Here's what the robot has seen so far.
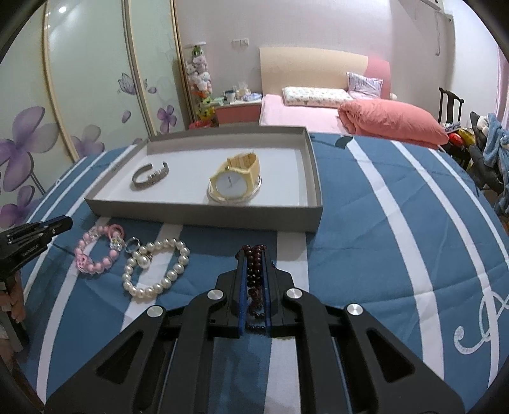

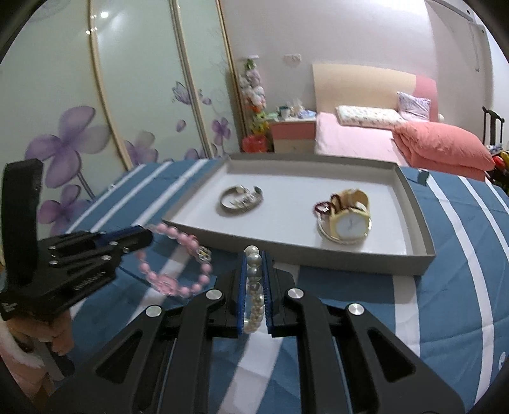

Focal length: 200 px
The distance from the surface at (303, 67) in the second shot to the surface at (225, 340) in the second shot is 2.269m.
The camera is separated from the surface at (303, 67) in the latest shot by 1.658m.
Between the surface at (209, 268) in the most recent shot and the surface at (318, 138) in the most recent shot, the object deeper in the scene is the surface at (318, 138) in the most recent shot.
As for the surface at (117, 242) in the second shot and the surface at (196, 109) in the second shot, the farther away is the surface at (196, 109) in the second shot.
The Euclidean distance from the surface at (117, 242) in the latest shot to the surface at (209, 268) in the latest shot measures 0.104m.
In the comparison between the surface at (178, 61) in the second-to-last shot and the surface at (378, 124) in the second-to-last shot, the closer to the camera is the surface at (378, 124) in the second-to-last shot.
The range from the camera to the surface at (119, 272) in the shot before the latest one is 0.166m.
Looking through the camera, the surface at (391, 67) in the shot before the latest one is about 1.404m away.
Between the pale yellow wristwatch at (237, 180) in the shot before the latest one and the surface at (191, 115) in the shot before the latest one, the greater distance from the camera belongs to the surface at (191, 115) in the shot before the latest one.
